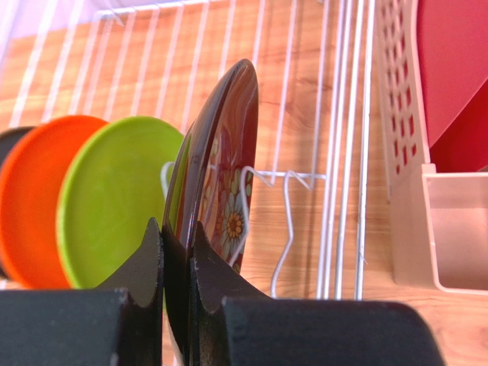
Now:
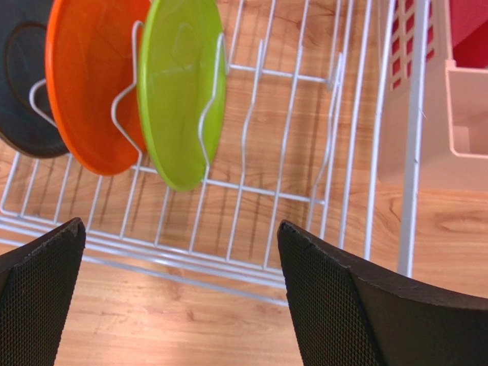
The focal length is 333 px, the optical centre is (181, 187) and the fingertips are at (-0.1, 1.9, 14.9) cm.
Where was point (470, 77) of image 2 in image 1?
[454, 182]
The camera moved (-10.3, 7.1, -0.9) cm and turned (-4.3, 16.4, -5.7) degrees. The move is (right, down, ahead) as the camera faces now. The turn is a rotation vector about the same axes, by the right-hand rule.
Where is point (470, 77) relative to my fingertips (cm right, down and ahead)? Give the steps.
Same point in image 1: (454, 182)
Lens distortion: small
Without the rotation = (454, 182) rotated by (4.3, -16.4, 5.7) degrees = (323, 178)
Shift in x = 323 − 470 = -147 px
Pixels from centre = 323 − 181 = 142 px
Depth = (focal length × move right − pixels from centre × move ahead) ÷ shift = (333 × (-10.3) − 142 × (-0.9)) ÷ (-147) = (-3429.9 − (-127.8)) ÷ (-147) = -3302.1 ÷ (-147) = 22.5 cm
Right of the camera ≈ 19.8 cm
Down from the camera ≈ -7.5 cm
Offset = (right, down, depth) − fingertips = (19.8, -7.5, 22.5) − (-0.1, 1.9, 14.9) = (19.9, -9.4, 7.6) cm
Would closing now pinch that exact spot? no
